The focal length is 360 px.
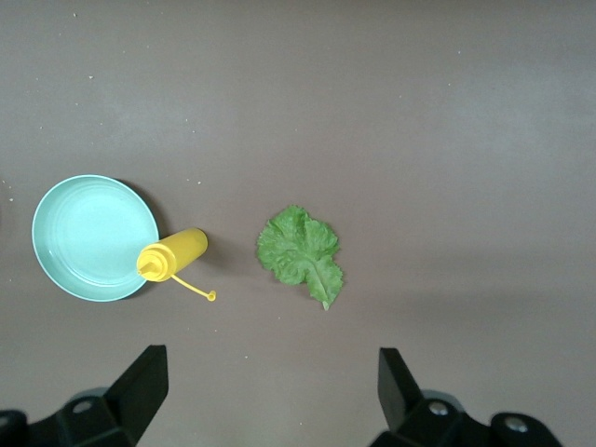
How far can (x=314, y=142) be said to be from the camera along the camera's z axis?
540mm

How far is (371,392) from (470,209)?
338 millimetres

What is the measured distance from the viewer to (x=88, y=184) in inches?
21.66

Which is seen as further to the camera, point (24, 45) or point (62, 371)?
point (62, 371)

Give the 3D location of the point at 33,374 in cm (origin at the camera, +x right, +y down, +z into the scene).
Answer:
(-45.9, 25.8, 61.5)

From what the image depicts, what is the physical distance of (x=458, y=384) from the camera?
587mm

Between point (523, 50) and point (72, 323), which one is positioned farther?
point (72, 323)

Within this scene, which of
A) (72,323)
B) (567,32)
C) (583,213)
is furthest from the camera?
(72,323)

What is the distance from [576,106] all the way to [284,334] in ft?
1.826

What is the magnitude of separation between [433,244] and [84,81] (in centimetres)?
58.6

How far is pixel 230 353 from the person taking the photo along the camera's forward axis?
1.953 feet

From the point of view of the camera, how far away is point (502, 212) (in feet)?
1.784

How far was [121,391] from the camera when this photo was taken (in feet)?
0.375

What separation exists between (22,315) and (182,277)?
11.27 inches

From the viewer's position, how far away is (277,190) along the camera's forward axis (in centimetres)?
55.2

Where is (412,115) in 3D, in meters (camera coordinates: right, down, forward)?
(0.164, -0.161, 0.529)

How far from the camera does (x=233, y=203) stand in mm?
557
